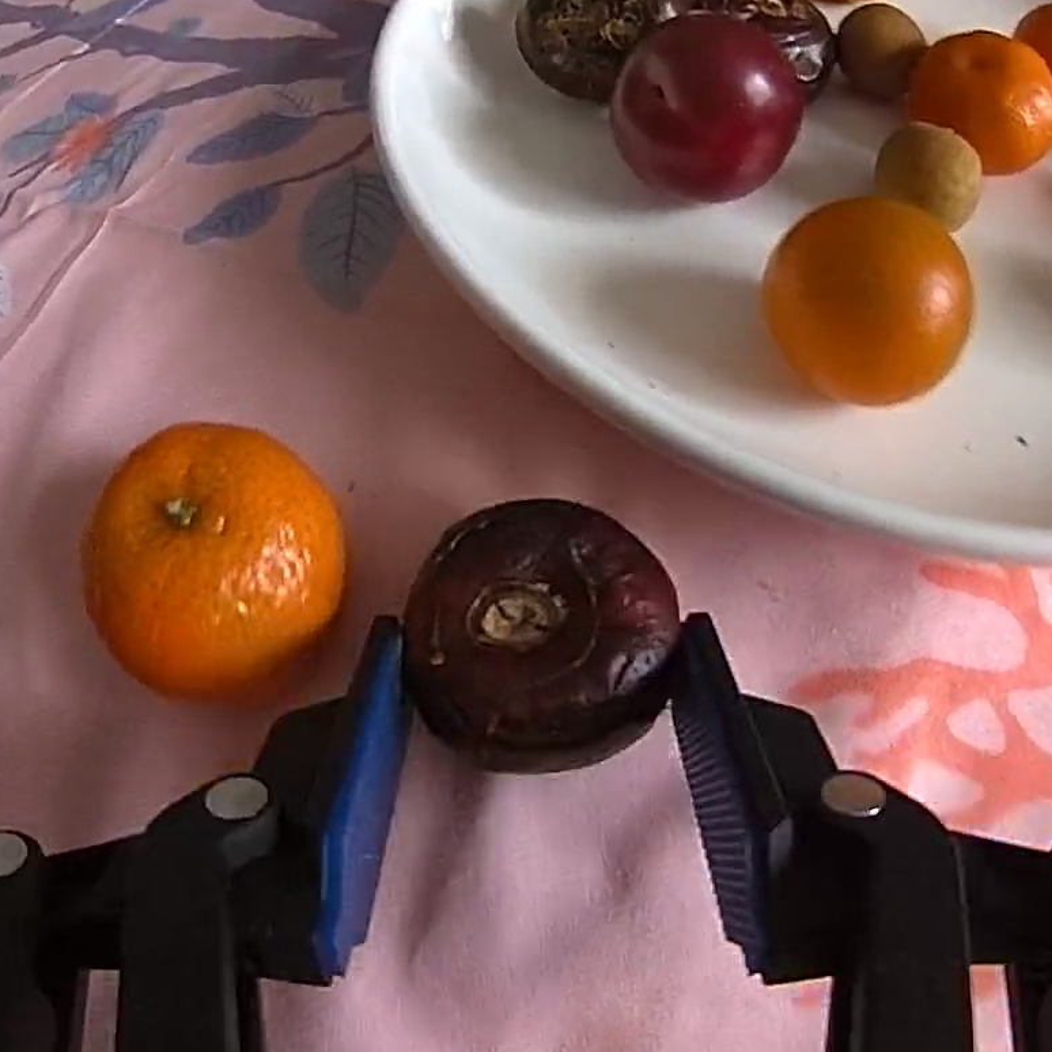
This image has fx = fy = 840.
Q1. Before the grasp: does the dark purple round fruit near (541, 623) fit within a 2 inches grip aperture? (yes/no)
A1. Yes.

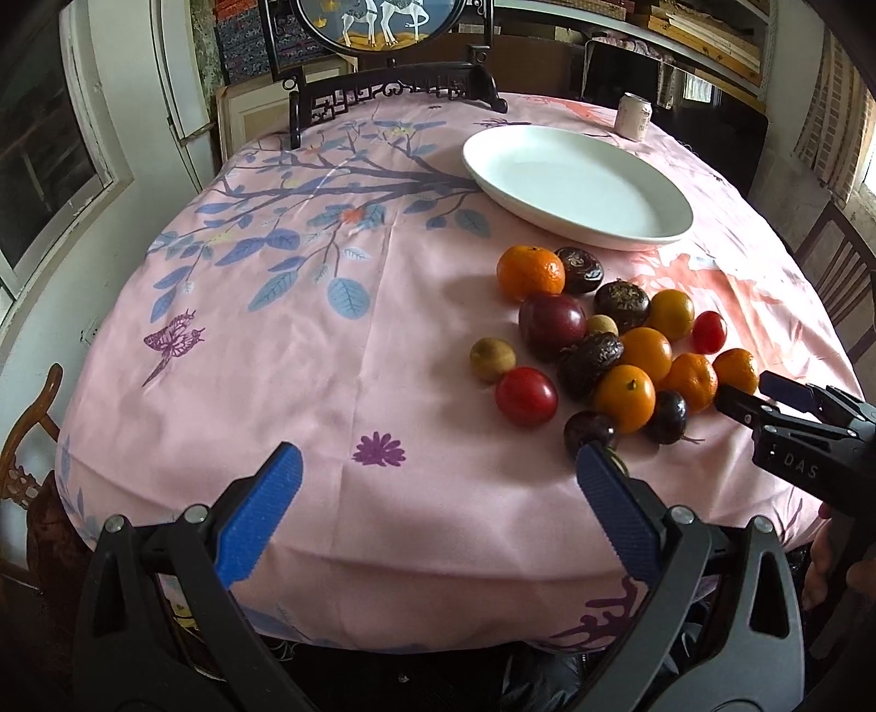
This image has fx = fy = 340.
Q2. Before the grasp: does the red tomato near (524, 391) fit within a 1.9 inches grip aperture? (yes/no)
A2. Yes.

